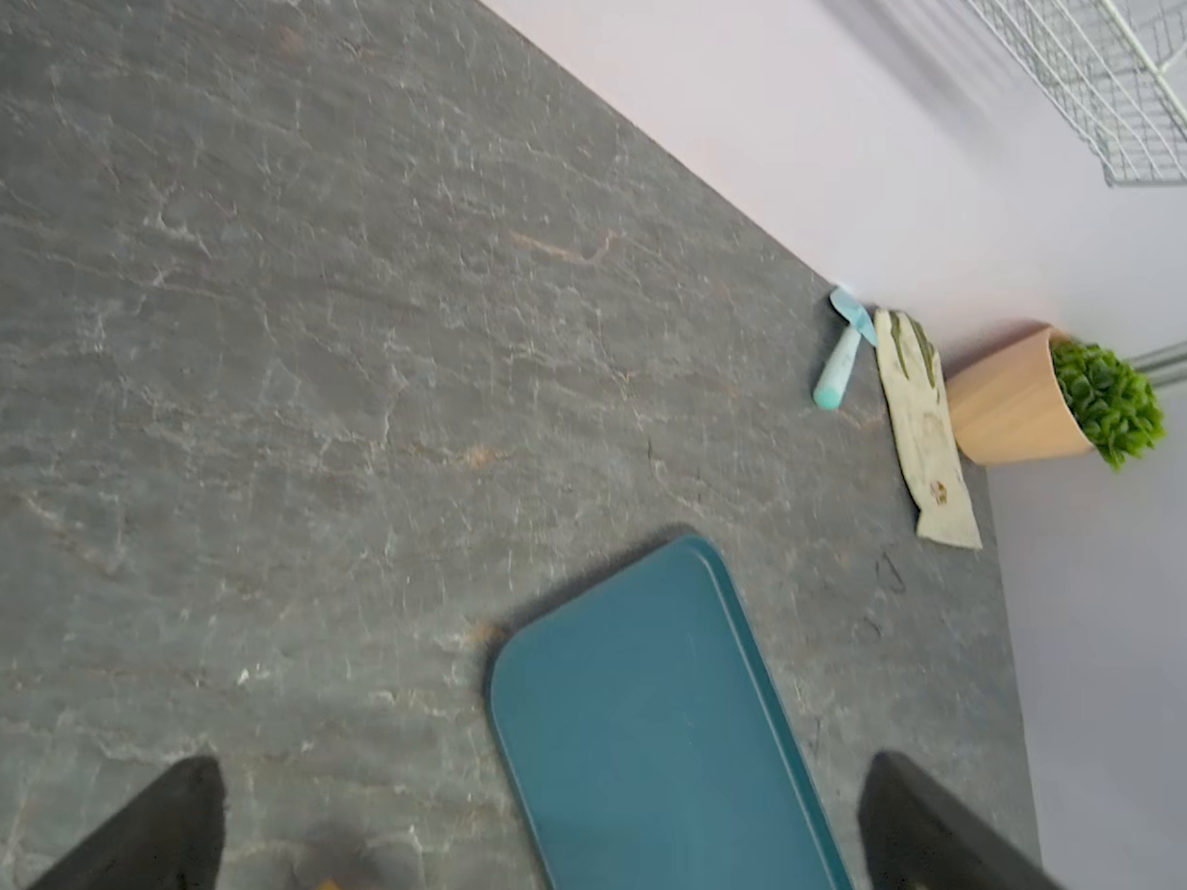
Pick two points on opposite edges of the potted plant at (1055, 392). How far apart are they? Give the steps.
Physical span ≈ 14.1 cm
Edges: (1053, 456), (1058, 331)
Span in the image = √((1058 − 1053)² + (456 − 331)²) = 125 px
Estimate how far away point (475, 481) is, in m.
0.394
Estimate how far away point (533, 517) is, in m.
0.410
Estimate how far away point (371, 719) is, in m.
0.324
